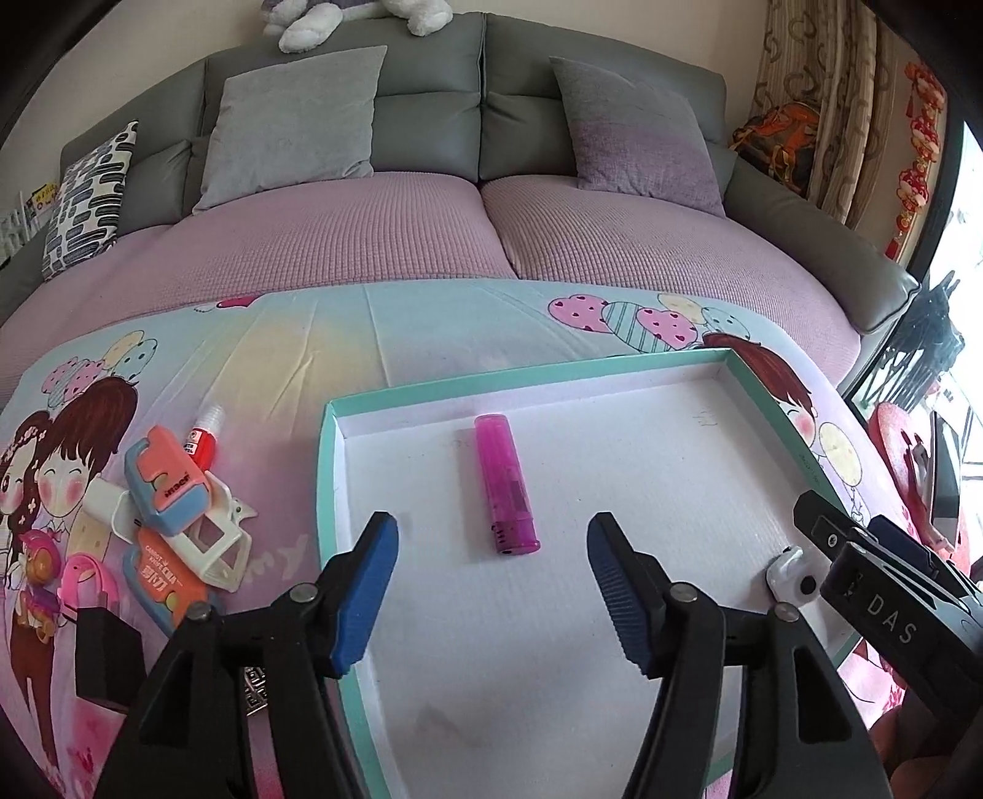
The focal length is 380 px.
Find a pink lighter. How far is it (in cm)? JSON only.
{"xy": [504, 486], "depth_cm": 18.5}
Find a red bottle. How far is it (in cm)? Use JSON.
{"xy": [203, 437], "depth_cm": 18.2}
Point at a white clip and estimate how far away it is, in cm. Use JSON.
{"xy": [207, 542], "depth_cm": 13.9}
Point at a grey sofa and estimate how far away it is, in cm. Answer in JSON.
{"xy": [429, 123], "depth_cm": 64.9}
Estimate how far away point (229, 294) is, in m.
0.34
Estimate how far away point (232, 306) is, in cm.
29.3
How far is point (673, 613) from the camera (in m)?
0.07
